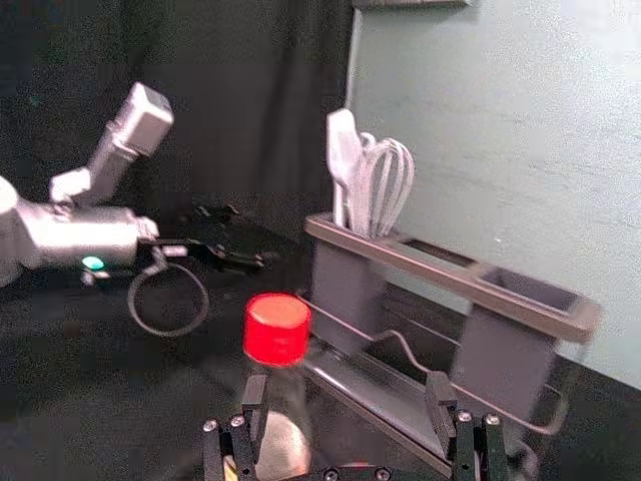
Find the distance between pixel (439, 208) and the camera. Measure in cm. 88.5 centimetres.
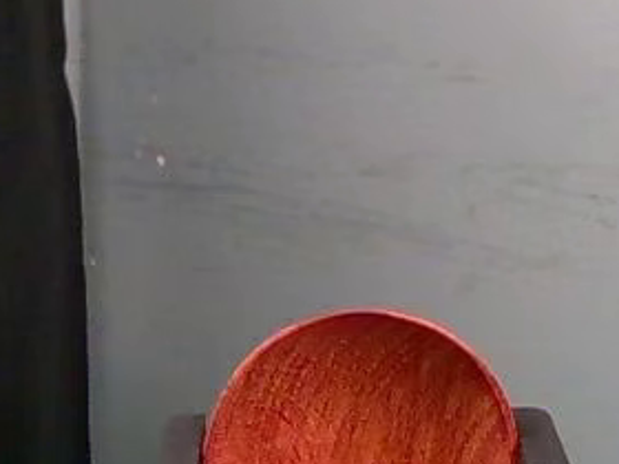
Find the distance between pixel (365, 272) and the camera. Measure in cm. 75.2 centimetres.
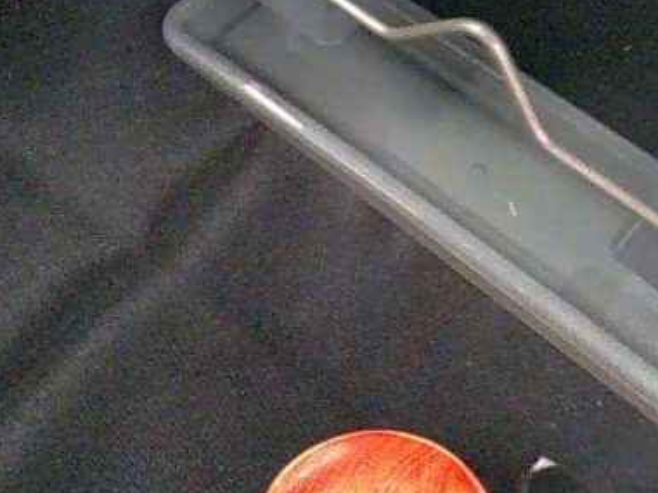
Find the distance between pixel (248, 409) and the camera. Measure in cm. 20.4 centimetres.
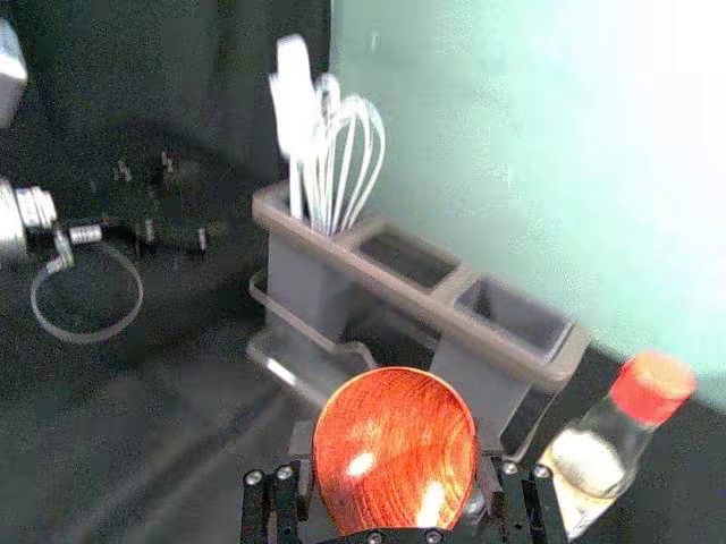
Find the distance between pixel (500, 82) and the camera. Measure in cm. 72.9 centimetres.
